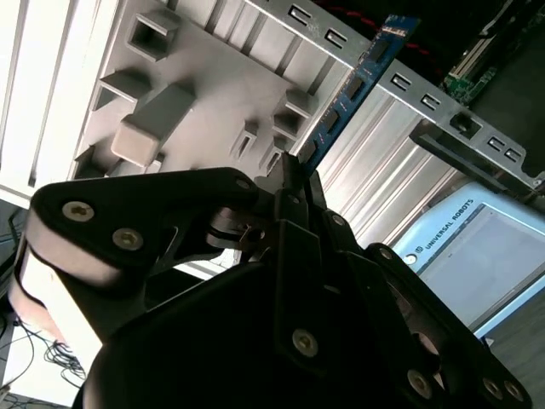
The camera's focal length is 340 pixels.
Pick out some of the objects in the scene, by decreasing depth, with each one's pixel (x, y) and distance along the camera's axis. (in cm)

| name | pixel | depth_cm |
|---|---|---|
| black cable | [59, 354] | 168.1 |
| green circuit board | [463, 90] | 33.9 |

